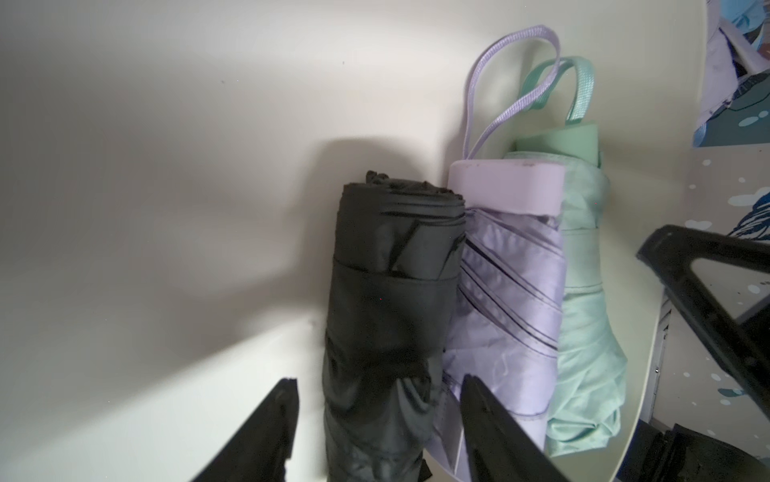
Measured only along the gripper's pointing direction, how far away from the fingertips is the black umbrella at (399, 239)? 2.1 cm or so.
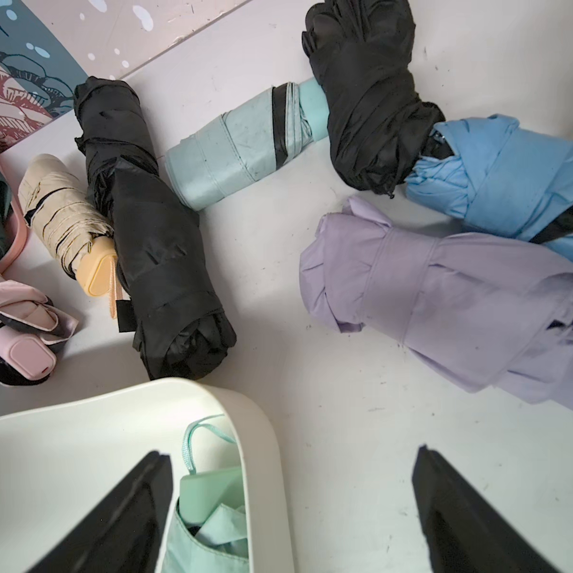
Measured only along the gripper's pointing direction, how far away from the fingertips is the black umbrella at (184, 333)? 12.2 cm or so.
